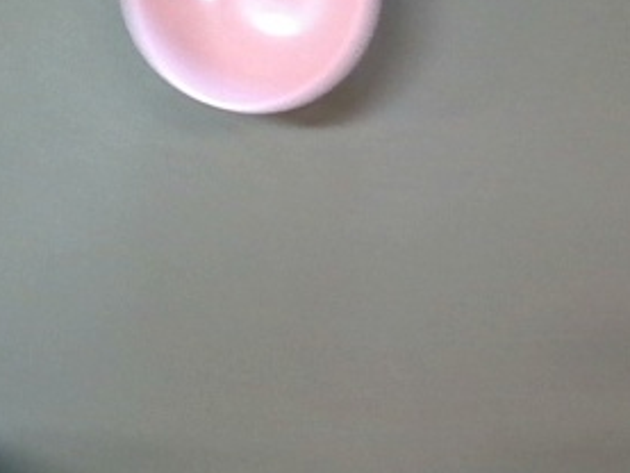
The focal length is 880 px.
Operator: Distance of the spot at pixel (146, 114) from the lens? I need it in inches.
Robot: 22.0 inches, roughly.
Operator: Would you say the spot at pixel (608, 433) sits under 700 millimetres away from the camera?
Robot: yes
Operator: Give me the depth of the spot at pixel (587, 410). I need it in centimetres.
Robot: Its depth is about 51.0 centimetres.
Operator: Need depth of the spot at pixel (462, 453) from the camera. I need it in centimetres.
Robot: I'd estimate 53.0 centimetres.
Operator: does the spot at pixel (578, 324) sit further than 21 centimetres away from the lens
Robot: yes
